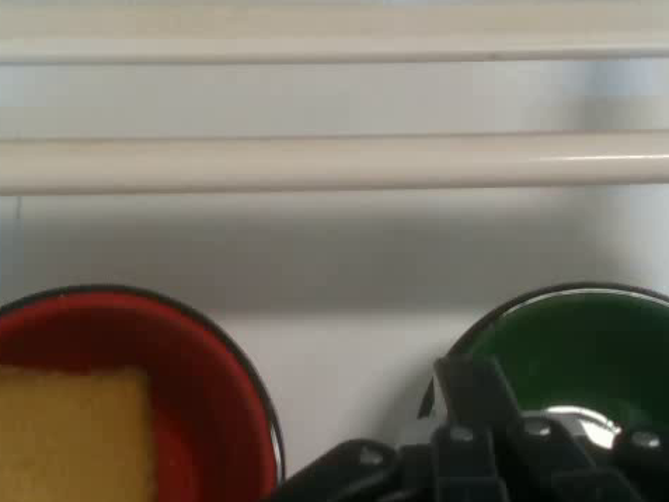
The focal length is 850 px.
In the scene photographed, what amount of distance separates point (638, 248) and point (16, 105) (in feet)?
1.053

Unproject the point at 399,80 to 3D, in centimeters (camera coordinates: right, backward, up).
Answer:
(3.4, -45.0, 9.0)

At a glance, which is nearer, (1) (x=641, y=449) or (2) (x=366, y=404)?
(1) (x=641, y=449)

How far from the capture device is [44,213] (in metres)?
0.409

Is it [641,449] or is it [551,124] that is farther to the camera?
[551,124]

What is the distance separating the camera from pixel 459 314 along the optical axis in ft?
1.334

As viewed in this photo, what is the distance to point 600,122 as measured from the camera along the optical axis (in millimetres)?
449

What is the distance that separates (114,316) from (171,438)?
0.068 m

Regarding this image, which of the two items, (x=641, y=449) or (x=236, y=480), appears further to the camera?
(x=236, y=480)

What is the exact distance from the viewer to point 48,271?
1.317 feet

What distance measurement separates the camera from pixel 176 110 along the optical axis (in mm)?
439

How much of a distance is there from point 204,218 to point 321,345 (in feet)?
0.281

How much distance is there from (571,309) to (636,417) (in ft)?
0.219

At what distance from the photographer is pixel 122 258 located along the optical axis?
0.406 meters

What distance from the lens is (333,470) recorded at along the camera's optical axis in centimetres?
12.6

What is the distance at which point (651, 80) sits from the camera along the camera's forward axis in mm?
457

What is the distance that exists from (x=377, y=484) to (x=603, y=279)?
31.9 centimetres

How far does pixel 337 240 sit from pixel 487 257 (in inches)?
2.92

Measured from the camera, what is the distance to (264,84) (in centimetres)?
44.6

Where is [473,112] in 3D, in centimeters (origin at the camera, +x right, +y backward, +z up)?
(7.3, -44.7, 7.2)

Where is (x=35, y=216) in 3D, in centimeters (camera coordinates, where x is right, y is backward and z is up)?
(-14.4, -40.8, 1.7)
